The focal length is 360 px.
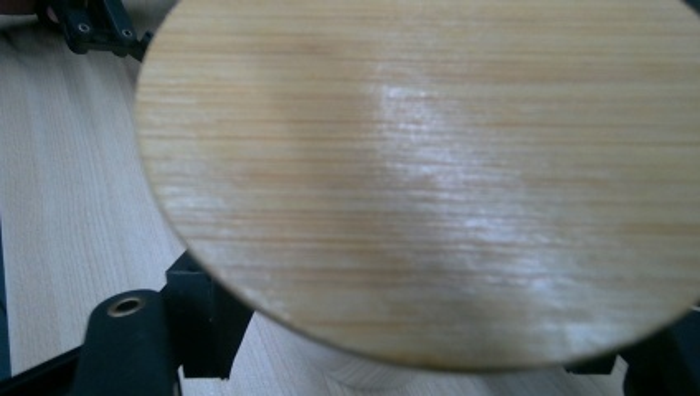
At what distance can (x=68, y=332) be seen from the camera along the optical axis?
0.177 m

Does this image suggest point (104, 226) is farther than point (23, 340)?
Yes

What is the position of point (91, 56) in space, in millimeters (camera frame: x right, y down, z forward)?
(-198, -110, 273)

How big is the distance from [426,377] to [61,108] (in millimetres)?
291

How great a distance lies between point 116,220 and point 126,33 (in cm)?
11.4

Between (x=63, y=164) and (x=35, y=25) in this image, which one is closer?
(x=63, y=164)

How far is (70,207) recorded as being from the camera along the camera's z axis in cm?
21.1

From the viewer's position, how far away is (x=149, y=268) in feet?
0.633

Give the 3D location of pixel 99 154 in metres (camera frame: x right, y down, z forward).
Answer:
(-0.161, -0.029, 0.230)

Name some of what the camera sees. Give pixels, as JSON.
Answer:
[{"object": "round wooden lid", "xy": [430, 174]}]

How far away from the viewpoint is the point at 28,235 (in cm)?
20.3

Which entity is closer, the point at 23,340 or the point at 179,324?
the point at 179,324

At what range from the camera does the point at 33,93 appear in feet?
0.838

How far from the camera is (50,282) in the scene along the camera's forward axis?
189 mm

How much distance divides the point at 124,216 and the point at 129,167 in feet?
0.117

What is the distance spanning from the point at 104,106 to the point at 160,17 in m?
0.091

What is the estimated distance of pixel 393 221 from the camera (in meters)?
0.054

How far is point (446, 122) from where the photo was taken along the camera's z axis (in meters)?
0.061
